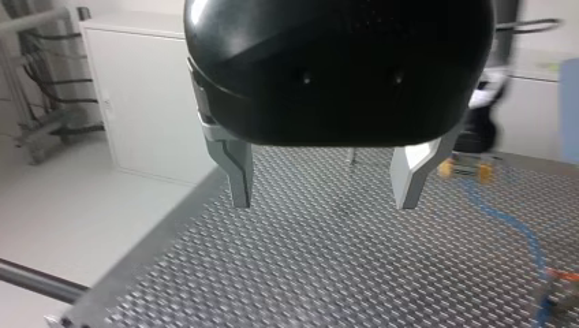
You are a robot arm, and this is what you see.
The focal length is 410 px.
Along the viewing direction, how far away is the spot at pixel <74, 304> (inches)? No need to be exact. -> 21 inches
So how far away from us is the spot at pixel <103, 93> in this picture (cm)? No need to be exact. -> 182 centimeters
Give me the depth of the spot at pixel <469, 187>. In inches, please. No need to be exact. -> 31 inches
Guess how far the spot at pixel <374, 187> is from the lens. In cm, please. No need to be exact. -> 78 centimeters
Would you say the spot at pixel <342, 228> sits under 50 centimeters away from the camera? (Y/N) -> N
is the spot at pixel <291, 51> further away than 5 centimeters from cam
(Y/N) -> Y
